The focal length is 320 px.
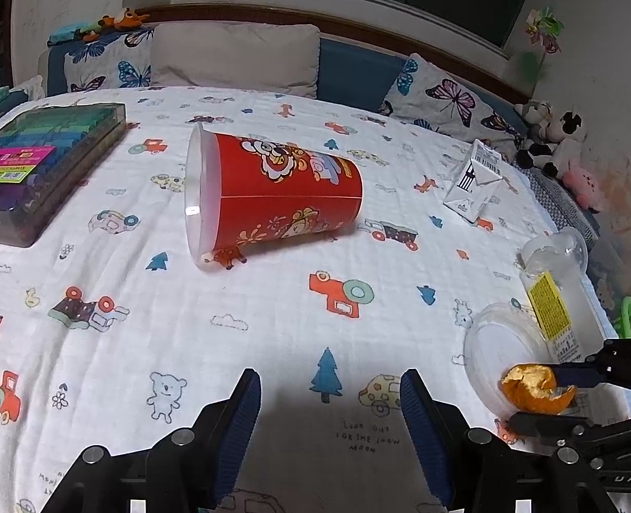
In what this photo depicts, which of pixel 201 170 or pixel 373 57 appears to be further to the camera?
pixel 373 57

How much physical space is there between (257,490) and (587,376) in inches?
8.64

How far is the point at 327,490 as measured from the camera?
0.123 metres

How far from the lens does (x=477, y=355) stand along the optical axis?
0.197m

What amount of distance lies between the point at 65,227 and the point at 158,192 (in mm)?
88

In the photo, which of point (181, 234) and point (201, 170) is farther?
point (181, 234)

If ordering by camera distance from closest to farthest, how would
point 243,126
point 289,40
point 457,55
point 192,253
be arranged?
point 192,253 < point 243,126 < point 289,40 < point 457,55

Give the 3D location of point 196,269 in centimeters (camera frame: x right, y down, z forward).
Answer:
(-7.9, 0.7, 20.1)

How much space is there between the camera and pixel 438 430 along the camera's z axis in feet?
0.246

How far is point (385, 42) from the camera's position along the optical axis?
119.7 centimetres

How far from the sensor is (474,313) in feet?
0.741

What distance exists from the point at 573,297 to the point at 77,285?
0.429 metres

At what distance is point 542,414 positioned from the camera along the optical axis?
0.137m

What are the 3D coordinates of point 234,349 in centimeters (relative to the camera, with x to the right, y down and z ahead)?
(-4.5, 5.1, 16.7)

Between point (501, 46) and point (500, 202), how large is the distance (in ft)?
6.407

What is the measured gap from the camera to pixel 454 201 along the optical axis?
1.052 ft

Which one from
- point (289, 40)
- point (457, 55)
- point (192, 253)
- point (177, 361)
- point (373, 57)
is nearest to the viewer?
point (177, 361)

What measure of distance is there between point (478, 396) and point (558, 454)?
0.136 metres

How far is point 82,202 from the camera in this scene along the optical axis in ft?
0.748

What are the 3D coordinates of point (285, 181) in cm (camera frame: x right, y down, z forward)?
(-1.8, -4.5, 18.7)

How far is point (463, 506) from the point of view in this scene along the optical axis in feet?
0.176

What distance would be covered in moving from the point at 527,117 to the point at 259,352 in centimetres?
151.2

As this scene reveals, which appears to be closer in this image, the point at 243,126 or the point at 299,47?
the point at 243,126
